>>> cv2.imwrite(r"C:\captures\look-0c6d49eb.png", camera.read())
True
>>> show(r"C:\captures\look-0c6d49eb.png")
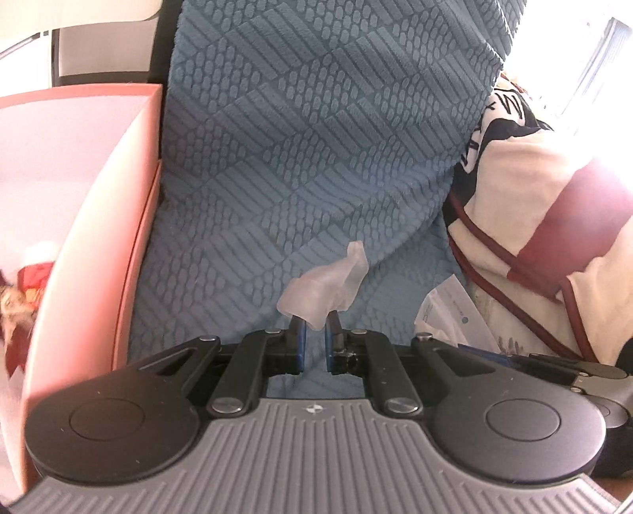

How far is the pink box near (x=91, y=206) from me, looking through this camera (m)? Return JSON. {"answer_m": 0.113}
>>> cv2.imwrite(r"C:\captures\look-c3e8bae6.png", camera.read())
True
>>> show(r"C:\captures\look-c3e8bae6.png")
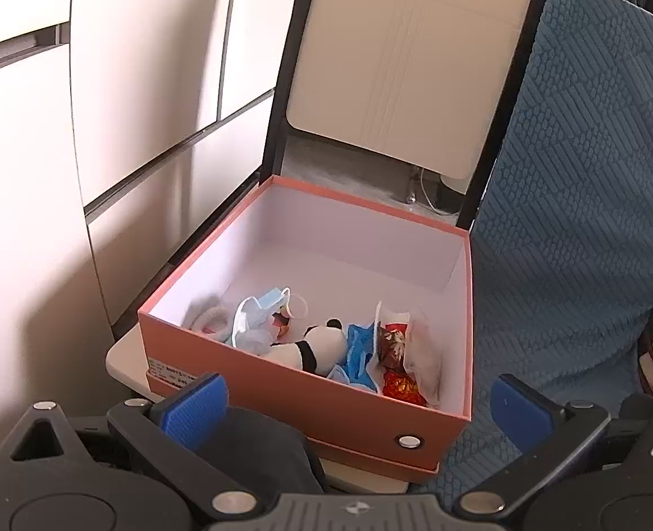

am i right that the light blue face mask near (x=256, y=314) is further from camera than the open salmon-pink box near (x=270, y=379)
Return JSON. {"answer": true}
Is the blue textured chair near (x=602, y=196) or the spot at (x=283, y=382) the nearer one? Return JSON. {"answer": "spot at (x=283, y=382)"}
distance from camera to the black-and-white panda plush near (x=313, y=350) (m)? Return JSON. {"answer_m": 0.446}
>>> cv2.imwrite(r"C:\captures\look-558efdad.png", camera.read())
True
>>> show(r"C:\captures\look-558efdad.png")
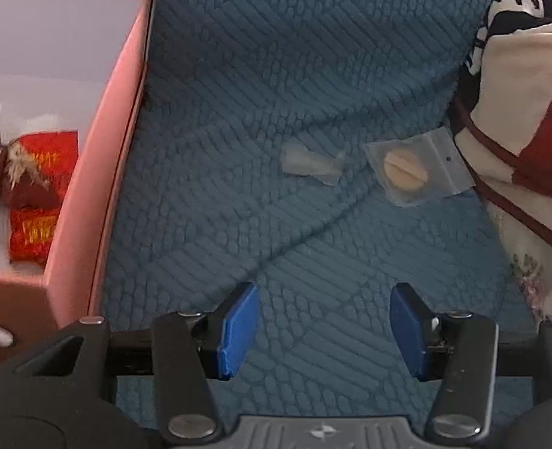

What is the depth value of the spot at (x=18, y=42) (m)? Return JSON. {"answer_m": 0.399}
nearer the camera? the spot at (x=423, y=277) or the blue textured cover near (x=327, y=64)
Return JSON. {"answer": "spot at (x=423, y=277)"}
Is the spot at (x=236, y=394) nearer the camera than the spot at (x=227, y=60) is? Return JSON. {"answer": true}
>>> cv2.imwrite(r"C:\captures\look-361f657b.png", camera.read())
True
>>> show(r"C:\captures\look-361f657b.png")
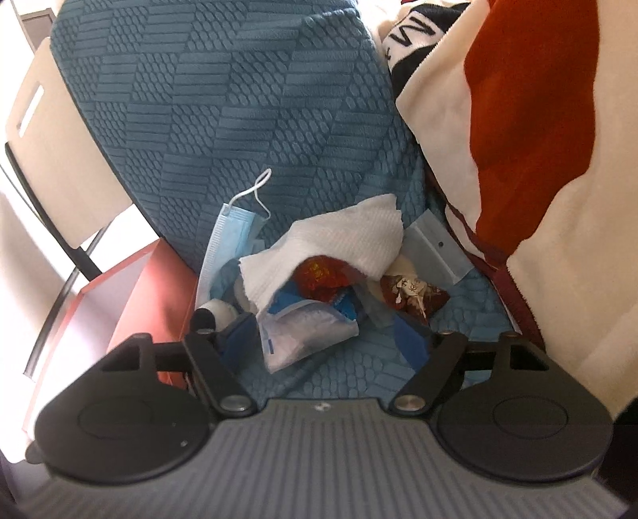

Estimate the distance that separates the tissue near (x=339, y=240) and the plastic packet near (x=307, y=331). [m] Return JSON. {"answer_m": 0.087}
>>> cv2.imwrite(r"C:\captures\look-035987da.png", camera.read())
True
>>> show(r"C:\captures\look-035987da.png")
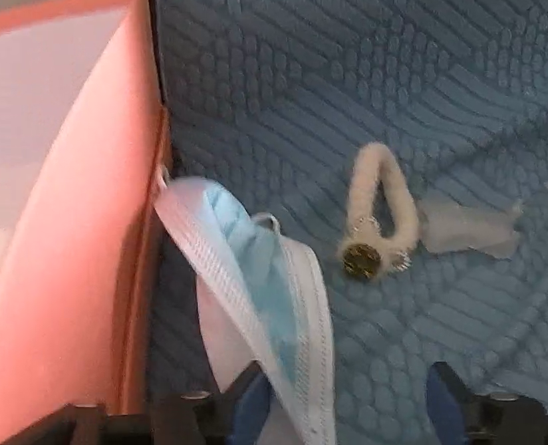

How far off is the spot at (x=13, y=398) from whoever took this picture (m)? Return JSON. {"answer_m": 0.098}
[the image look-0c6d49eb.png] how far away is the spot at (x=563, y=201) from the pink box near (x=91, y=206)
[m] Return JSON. {"answer_m": 0.385}
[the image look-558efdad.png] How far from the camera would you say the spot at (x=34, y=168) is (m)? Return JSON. {"answer_m": 0.278}
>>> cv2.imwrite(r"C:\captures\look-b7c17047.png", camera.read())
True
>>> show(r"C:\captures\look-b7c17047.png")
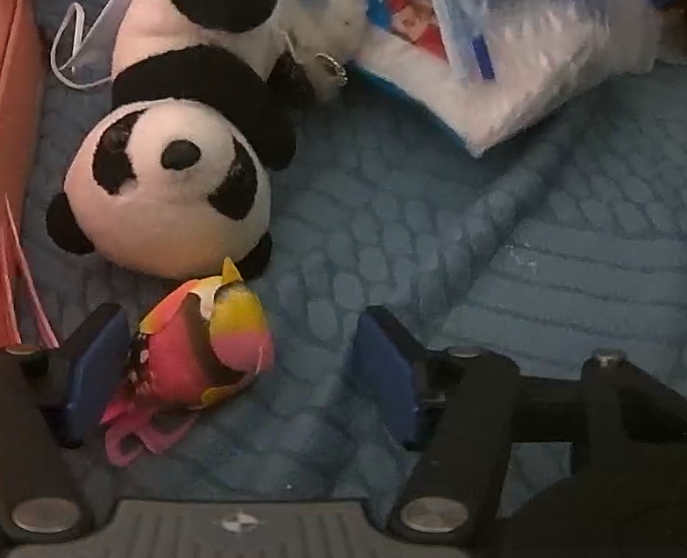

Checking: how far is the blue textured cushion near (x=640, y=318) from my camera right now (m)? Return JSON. {"answer_m": 0.192}
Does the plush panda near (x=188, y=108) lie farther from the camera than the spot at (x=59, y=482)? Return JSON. {"answer": true}
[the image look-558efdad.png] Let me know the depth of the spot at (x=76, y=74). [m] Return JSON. {"answer_m": 0.437}
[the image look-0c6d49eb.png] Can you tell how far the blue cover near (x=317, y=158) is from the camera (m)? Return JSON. {"answer_m": 0.309}
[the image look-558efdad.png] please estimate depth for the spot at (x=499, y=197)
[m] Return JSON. {"answer_m": 0.441}
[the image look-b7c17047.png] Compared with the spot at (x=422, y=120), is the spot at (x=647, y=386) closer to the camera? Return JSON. {"answer": true}
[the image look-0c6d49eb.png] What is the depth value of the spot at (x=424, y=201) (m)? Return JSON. {"answer_m": 0.355}
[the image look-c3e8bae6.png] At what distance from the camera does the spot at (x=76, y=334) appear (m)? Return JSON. {"answer_m": 0.504}
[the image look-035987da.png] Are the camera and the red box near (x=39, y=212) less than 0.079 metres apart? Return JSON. {"answer": false}
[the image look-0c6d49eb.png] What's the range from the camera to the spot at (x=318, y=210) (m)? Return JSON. {"answer_m": 0.314}
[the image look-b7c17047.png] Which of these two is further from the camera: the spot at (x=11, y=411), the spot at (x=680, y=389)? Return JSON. {"answer": "spot at (x=680, y=389)"}
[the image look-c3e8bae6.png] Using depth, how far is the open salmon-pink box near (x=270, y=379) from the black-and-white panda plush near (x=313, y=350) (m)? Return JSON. {"answer_m": 0.100}
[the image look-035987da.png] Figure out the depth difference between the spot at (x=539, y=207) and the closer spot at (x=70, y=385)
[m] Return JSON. {"answer_m": 0.150}
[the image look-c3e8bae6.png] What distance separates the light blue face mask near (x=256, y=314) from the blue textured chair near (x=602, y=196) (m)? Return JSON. {"answer_m": 0.498}
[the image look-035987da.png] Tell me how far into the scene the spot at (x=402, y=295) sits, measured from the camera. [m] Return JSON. {"answer_m": 0.249}
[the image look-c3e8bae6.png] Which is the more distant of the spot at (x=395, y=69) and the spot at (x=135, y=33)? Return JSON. {"answer": "spot at (x=395, y=69)"}
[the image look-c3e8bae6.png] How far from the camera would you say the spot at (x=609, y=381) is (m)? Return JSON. {"answer_m": 0.538}
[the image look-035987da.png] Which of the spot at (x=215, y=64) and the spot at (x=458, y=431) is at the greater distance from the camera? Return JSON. {"answer": "spot at (x=215, y=64)"}
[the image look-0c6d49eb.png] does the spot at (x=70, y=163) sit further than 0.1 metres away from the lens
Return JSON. {"answer": true}
